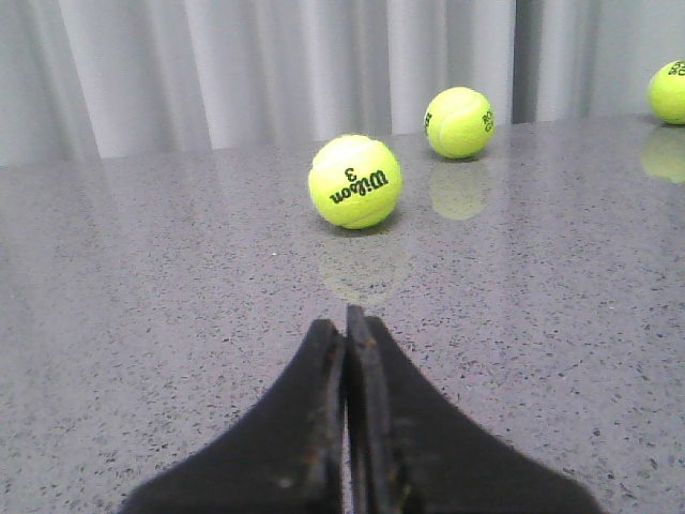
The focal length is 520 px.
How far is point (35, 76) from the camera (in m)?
0.66
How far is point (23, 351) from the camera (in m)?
0.29
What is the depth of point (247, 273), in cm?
34.5
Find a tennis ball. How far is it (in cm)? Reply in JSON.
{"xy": [460, 118], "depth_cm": 49.1}
